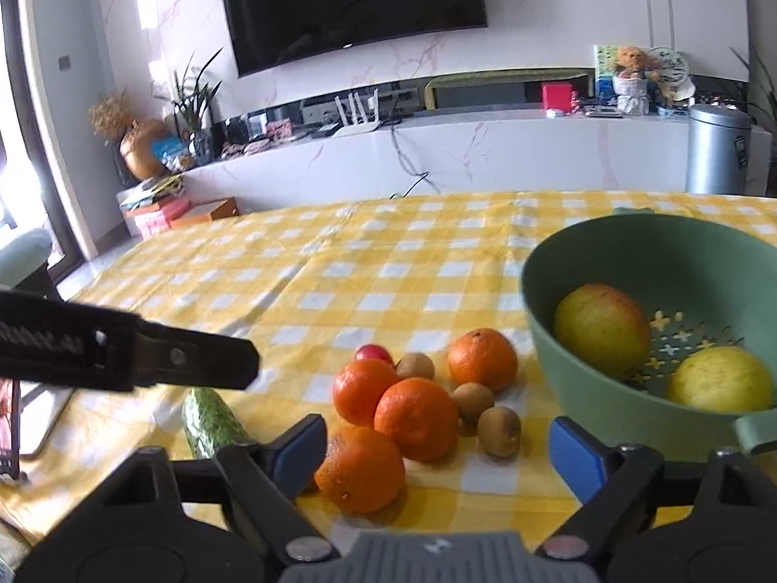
### If this photo is mirrored horizontally, which side of the cucumber at <210, 421> will the brown fruit at <498, 424> be on, right or left?
left

### Pushed sideways the short way to the frame's border, which border does the cucumber at <210, 421> hit, left or right?
left

